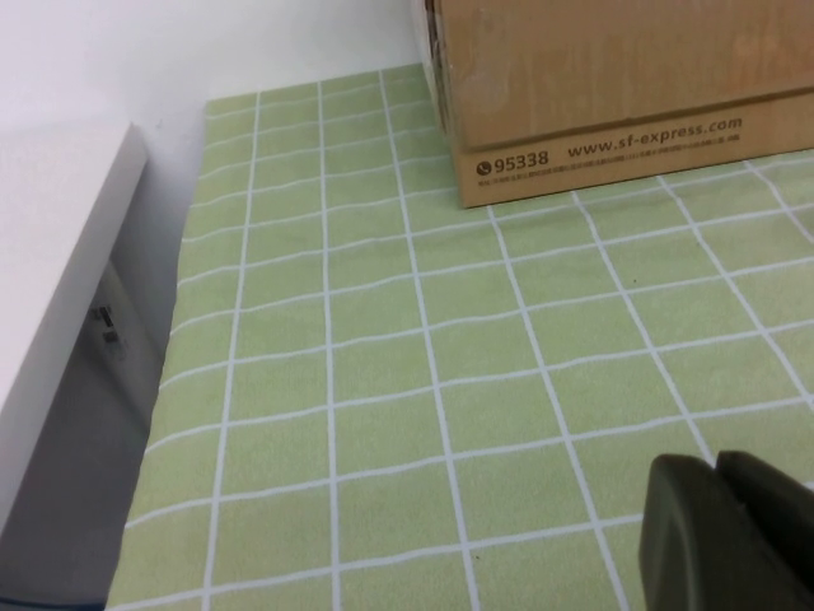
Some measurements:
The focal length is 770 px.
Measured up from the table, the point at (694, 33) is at 4 inches.
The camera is 11 inches above the table.
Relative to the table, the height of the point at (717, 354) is 0 inches.
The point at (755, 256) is 0 inches above the table.
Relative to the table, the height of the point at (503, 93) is 3 inches.
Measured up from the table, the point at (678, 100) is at 2 inches.
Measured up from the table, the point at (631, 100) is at 2 inches.
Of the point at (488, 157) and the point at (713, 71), the point at (713, 71) is higher.
